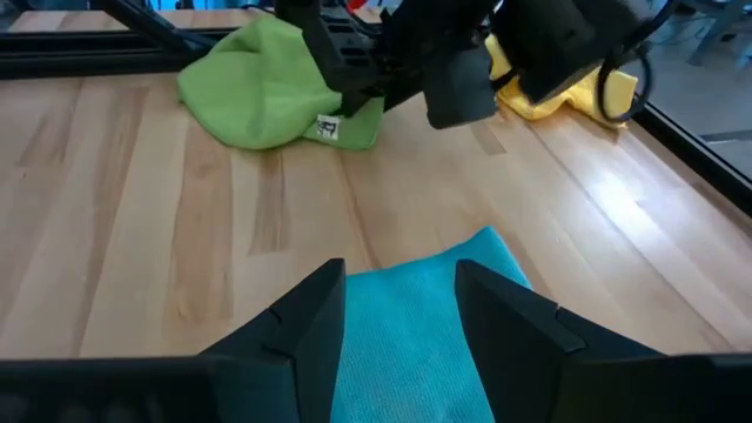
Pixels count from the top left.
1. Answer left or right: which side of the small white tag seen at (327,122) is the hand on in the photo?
right
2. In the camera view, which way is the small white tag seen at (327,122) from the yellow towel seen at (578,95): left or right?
left
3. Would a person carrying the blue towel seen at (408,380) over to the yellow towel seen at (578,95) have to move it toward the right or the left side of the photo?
right
